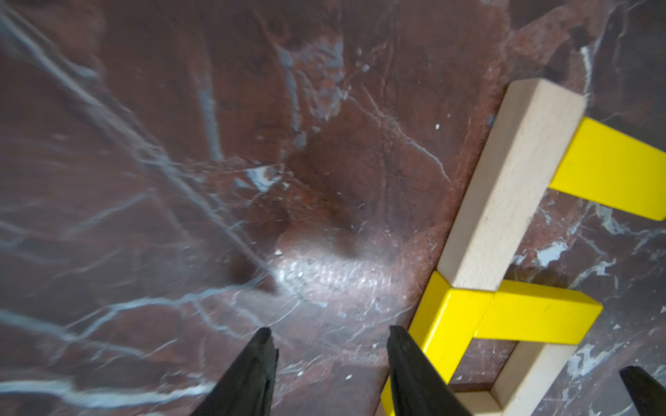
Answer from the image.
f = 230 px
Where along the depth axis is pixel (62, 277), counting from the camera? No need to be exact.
Around 9 cm
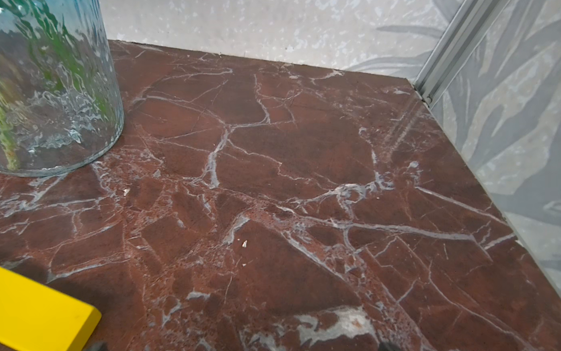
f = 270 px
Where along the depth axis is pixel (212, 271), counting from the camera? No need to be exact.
Around 18 cm
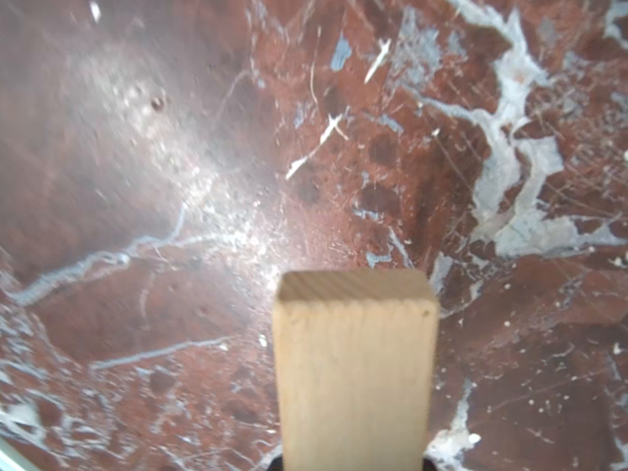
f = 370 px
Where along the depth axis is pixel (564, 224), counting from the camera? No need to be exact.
Around 12 cm
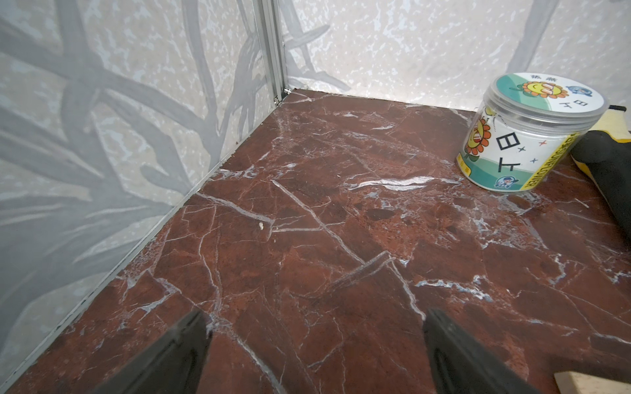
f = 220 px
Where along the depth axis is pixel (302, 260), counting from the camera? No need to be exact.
Around 20 cm
